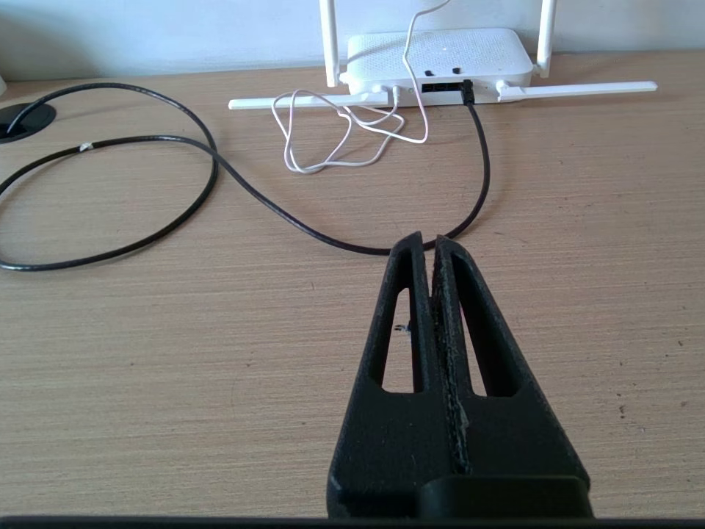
Question: quick q: the surface at <341, 172> farther from cam than the surface at <282, 64>?
Answer: no

Question: What's the 3D distance the surface at <252, 220> to the surface at <487, 26>? A rough figure will do. Tell me briefly.
Answer: 384 mm

Question: Can you tell me whether the surface at <227, 365> or the surface at <252, 220> is closer to the camera? Answer in a sentence.
Answer: The closer one is the surface at <227, 365>.

Question: The surface at <487, 26> — depth? A rough figure will do. Tell me briefly.
Answer: Close to 570 mm.

